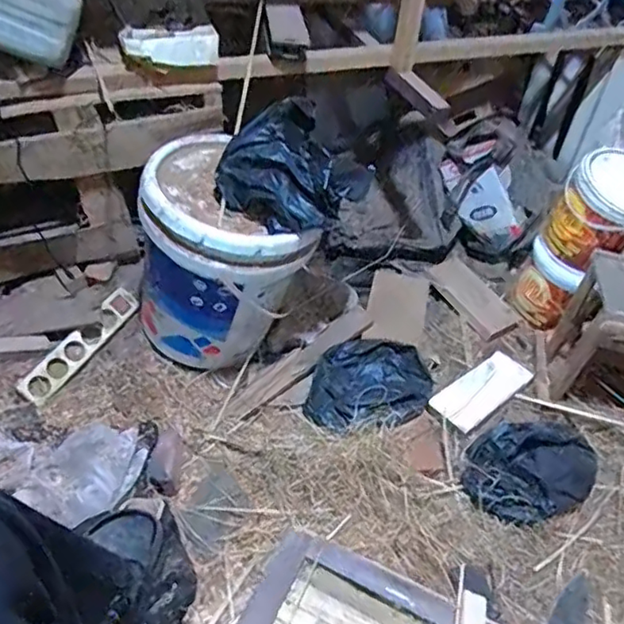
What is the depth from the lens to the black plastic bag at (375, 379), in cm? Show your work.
Opposite edges: (310, 386), (433, 386)
Actual size across the line of sight ≈ 23.2 cm
Size in the image = 433 - 310 = 123 px
Focal length ≈ 600 px
Depth = focal length * actual size / size in the image = 600 * 23.2 / 123 = 113.2 cm
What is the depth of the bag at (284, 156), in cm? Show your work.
Opposite edges: (215, 196), (315, 104)
Actual size across the line of sight ≈ 21.6 cm
Size in the image = sqrt((315 - 215)^2 + (196 - 104)^2) = 136 px
Depth = focal length * actual size / size in the image = 600 * 21.6 / 136 = 95.3 cm
